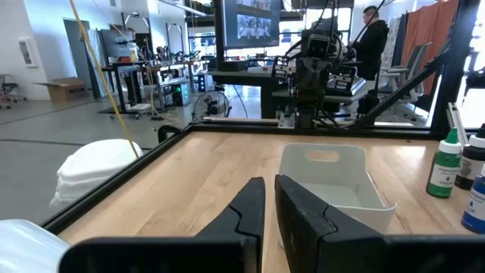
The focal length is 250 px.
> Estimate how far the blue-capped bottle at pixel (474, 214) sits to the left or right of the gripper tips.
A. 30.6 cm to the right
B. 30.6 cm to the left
A
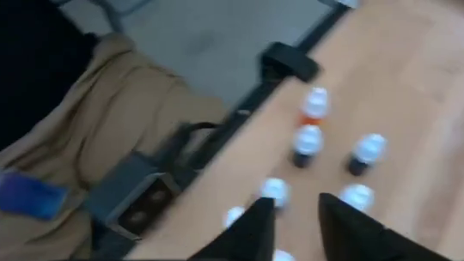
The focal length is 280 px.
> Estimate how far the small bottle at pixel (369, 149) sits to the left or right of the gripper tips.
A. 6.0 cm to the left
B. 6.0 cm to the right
B
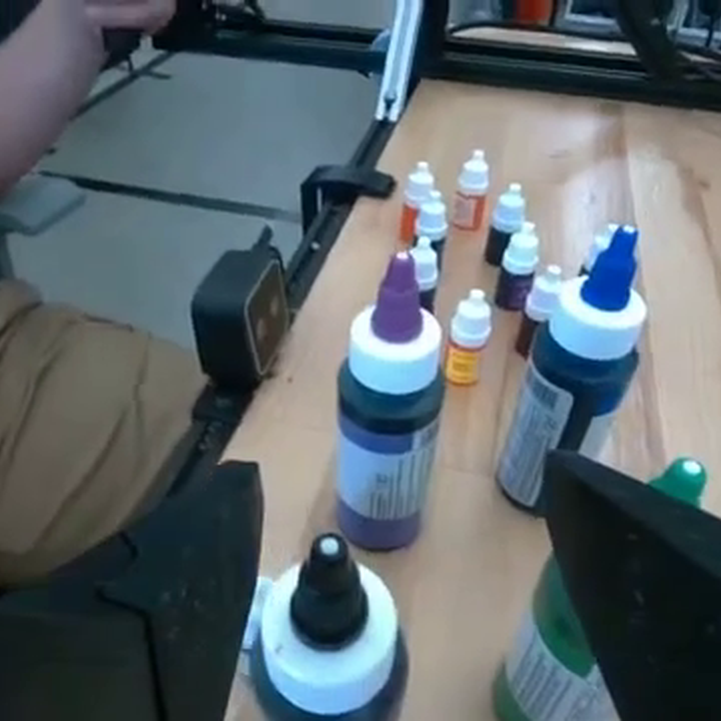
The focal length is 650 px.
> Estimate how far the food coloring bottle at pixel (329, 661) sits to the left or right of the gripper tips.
1.3 cm to the left
